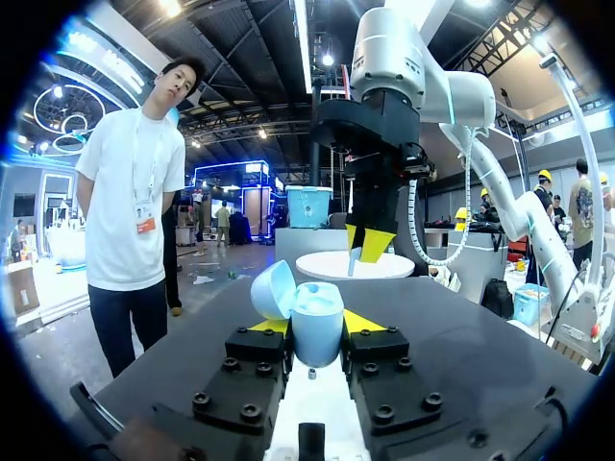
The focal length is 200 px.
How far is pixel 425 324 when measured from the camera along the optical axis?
1.077 ft

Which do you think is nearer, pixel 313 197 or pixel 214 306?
pixel 214 306

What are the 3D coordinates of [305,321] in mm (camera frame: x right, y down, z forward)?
(-5, 40, 88)

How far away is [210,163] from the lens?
594.5 cm

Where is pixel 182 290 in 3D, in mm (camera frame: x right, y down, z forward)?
(-1680, 692, 2053)

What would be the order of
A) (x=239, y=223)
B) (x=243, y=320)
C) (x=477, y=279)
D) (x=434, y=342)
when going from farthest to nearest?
1. (x=239, y=223)
2. (x=477, y=279)
3. (x=243, y=320)
4. (x=434, y=342)

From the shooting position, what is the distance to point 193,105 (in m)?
2.80

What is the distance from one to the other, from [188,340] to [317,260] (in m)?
0.87

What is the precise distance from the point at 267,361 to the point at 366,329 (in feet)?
0.15

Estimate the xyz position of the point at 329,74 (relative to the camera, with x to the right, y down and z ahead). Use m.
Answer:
(0.197, -2.565, 2.476)

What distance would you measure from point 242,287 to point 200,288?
2.14 metres

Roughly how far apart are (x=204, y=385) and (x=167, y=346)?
118mm

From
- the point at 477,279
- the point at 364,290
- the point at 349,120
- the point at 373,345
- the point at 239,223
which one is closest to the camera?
the point at 373,345

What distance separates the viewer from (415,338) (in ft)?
0.94

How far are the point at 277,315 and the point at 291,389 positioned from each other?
0.16 metres

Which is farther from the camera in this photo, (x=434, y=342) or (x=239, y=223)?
(x=239, y=223)

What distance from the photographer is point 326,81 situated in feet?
8.62

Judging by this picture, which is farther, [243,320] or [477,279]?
[477,279]

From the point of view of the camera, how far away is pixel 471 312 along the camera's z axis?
0.34 m

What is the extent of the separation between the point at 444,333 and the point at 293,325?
334mm

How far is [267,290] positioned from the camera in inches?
3.63

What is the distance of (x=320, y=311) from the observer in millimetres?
90

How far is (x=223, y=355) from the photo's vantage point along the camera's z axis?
236 millimetres
